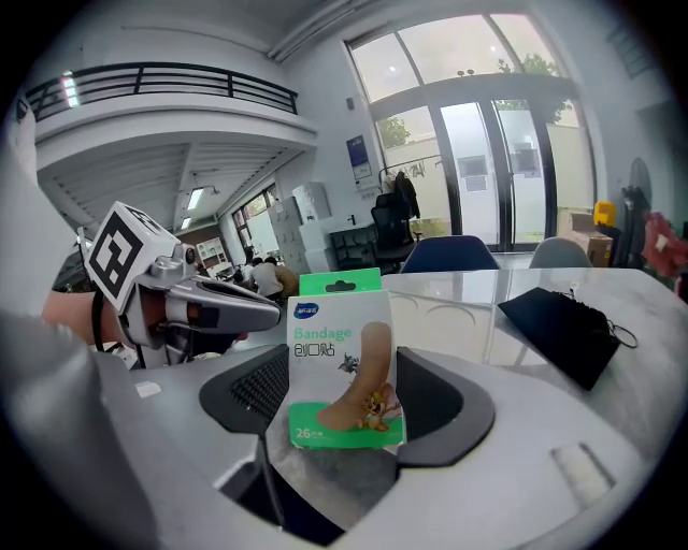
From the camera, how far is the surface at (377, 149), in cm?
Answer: ~211.4 cm
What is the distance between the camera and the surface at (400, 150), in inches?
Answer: ~83.7 in
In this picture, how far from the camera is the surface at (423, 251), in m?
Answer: ~0.677 m
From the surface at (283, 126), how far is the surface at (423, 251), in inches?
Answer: ~104.9 in
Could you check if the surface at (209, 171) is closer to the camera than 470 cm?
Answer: Yes
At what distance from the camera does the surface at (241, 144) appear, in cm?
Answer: ~199.8 cm
